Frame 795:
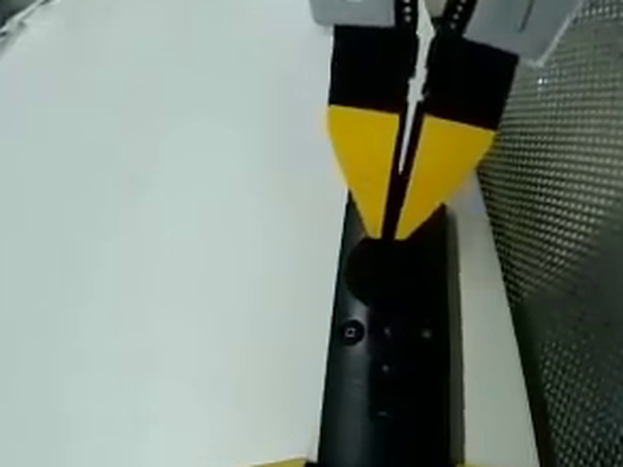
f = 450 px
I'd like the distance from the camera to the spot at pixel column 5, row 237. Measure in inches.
roughly 8.1 inches
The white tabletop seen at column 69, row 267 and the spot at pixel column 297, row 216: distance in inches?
roughly 4.3 inches
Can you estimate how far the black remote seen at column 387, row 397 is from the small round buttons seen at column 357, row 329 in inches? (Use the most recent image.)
roughly 0.9 inches
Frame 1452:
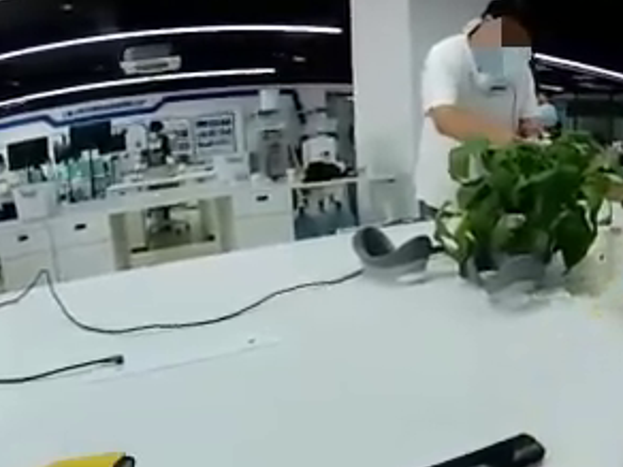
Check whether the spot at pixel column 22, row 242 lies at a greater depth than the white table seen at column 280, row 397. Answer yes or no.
yes
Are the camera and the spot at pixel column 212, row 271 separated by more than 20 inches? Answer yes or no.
yes
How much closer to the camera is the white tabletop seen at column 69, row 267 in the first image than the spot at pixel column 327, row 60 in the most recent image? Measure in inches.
230.8 inches
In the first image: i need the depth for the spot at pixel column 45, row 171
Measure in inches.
roughly 9.1 inches
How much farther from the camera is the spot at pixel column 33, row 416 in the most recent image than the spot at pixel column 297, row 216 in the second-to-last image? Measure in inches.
10.6 inches
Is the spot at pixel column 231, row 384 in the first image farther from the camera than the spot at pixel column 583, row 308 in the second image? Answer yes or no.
no
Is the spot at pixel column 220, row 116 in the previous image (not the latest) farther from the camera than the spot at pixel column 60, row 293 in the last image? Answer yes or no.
no
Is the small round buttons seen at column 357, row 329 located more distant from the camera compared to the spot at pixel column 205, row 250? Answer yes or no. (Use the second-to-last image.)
no
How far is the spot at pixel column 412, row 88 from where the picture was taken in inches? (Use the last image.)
roughly 124.4 inches
